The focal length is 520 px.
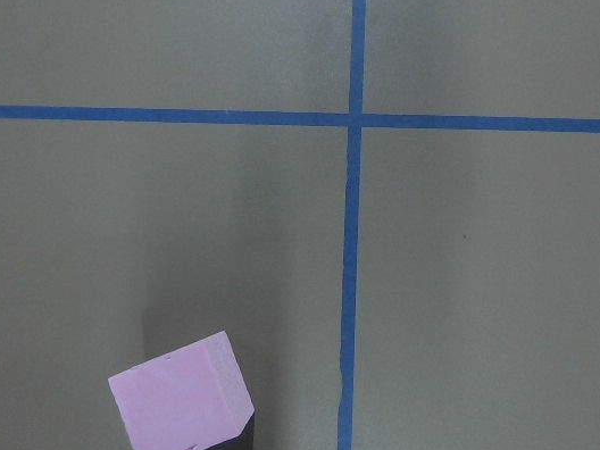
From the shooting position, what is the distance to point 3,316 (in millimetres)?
390

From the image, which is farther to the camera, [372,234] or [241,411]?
[372,234]

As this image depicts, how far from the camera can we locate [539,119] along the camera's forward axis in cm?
37.7

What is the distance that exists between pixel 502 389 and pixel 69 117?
0.373 metres

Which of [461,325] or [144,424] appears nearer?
[144,424]

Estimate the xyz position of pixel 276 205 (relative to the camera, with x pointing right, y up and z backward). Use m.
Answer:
(-0.017, 0.015, -0.384)

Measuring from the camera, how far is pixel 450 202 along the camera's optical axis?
0.376 meters

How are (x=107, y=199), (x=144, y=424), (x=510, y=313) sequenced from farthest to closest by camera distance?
(x=107, y=199)
(x=510, y=313)
(x=144, y=424)

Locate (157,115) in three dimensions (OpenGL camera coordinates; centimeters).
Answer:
(-10.7, 8.2, -39.6)

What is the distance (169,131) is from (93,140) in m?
0.058

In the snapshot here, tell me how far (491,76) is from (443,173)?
81 mm

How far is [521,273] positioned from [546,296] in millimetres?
23

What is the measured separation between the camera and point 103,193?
0.394 m

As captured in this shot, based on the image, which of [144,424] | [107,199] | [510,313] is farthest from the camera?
[107,199]

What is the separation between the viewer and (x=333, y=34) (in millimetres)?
393

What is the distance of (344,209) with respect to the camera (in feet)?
1.250

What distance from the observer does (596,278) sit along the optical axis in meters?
0.365

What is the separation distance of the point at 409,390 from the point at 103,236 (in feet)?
0.811

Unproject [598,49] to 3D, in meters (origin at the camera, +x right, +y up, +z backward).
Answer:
(0.220, 0.130, -0.379)

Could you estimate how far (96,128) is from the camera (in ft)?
1.307

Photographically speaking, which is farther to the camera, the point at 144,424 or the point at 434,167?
the point at 434,167

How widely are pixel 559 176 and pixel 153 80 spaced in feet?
1.011

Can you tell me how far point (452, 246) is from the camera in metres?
0.374
